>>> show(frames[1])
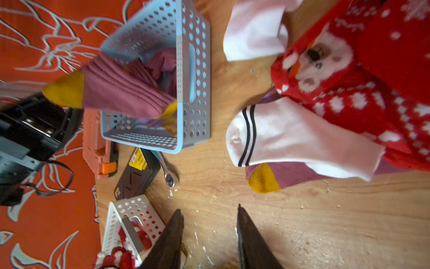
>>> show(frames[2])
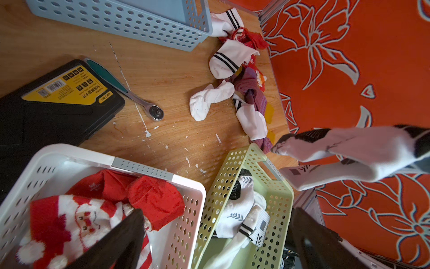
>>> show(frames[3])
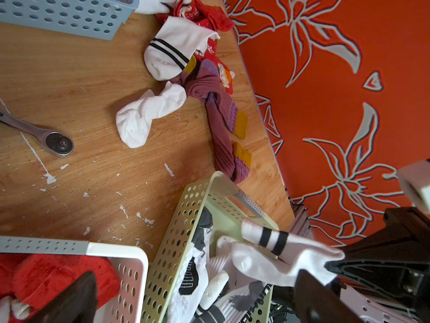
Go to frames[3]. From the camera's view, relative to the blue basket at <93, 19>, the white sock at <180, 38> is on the right.
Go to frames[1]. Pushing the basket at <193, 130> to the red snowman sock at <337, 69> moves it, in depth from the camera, closer
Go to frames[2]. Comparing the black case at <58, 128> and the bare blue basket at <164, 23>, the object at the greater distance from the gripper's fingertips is the bare blue basket.
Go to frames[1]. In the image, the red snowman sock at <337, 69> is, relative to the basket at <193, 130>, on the right.
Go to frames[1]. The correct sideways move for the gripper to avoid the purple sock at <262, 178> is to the left.
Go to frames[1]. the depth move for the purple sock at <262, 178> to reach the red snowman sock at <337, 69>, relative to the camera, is closer
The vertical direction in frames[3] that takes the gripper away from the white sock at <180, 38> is down.
